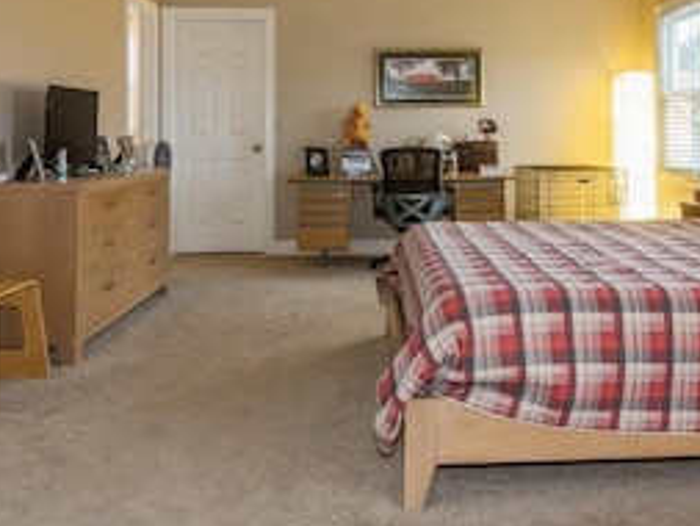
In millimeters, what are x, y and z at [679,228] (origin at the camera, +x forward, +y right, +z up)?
(3963, 1512, 157)

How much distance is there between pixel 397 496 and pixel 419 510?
0.12 metres

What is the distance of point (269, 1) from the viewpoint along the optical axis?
24.1 ft

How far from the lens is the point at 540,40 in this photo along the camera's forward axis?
722cm

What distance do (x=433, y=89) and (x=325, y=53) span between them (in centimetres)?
94

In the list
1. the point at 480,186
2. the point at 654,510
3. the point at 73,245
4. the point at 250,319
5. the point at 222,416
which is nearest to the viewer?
the point at 654,510

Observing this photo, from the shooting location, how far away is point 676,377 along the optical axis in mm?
2470

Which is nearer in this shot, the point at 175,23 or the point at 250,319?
the point at 250,319

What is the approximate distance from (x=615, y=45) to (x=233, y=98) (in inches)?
127

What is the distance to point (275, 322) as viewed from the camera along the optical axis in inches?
199

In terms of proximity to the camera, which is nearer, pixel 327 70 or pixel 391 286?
pixel 391 286

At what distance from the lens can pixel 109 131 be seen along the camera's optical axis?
6.26m

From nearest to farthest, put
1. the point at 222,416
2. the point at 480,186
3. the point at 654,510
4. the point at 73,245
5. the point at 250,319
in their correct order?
1. the point at 654,510
2. the point at 222,416
3. the point at 73,245
4. the point at 250,319
5. the point at 480,186

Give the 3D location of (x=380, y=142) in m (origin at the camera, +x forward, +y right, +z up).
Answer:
(7.38, 0.27, 1.01)

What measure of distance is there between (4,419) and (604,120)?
17.7 feet

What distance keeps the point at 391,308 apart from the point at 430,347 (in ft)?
5.86

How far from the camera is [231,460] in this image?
9.85 feet

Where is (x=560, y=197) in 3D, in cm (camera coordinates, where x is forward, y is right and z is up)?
(701, 169, 52)

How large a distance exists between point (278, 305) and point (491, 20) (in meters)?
3.23

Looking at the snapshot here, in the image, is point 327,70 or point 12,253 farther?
point 327,70

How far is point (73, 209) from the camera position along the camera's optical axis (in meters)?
4.15

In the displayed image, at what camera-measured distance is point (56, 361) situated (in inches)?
170

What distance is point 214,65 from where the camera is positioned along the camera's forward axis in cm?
746
